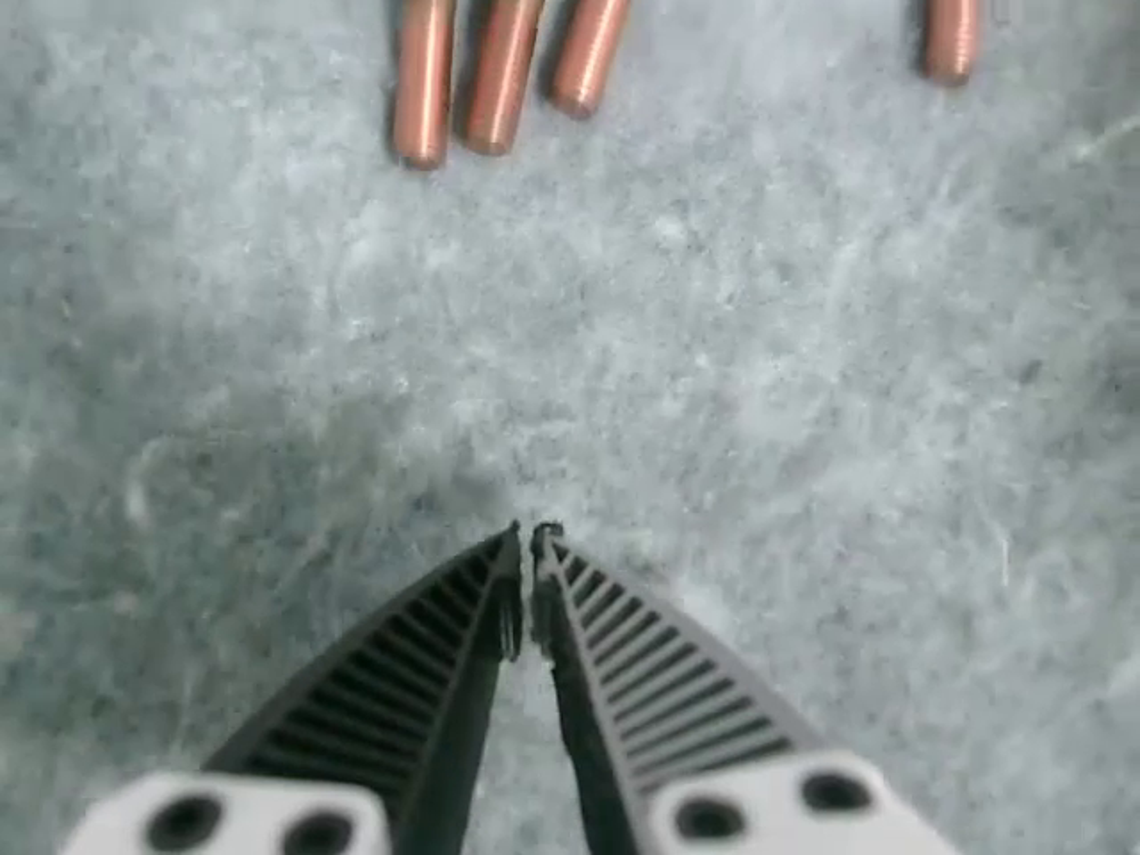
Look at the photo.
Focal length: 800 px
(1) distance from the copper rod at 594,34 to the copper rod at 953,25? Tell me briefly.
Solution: About 72 mm, straight-line.
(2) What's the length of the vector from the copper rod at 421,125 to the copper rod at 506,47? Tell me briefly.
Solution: About 22 mm, straight-line.
